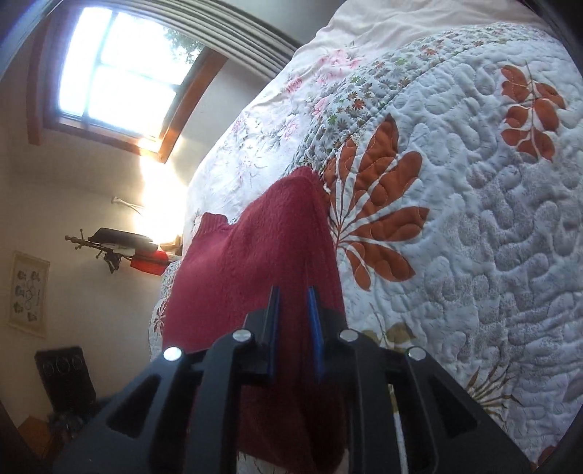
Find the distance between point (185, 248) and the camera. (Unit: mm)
Roughly 1245 mm from the viewpoint.

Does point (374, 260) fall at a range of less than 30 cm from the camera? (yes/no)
yes

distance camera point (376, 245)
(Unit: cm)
17.8 cm or so.

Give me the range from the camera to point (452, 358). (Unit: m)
The camera is 0.131 m from point (452, 358).

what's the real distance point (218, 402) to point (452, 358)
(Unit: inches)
Somewhere around 7.3 in.

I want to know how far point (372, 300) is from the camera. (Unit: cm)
17.4 cm or so.

